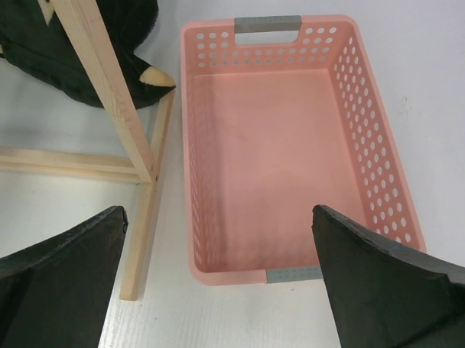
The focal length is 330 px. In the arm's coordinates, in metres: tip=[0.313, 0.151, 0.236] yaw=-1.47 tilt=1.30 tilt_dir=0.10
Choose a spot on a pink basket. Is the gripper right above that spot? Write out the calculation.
Pink basket: pixel (291, 148)
Spot straight below the gripper: (217, 274)
Error right in the picture ~ 0.092 m
Error up in the picture ~ 0.153 m
Picture right, in the arm's axes = (cos(yaw), sin(yaw)) = (cos(-1.47), sin(-1.47)) = (0.101, -0.995)
Picture up, in the arm's axes = (-sin(yaw), cos(yaw)) = (0.995, 0.101)
Move = error right * picture right + error up * picture up = 0.092 * (0.101, -0.995) + 0.153 * (0.995, 0.101) = (0.162, -0.076) m
Goal = tip + move = (0.313, 0.151) + (0.162, -0.076) = (0.475, 0.075) m
Distance to move = sqrt(0.162**2 + (-0.076)**2) = 0.179 m
Lined up (within 0.02 m)? 0.179 >= 0.02, so no
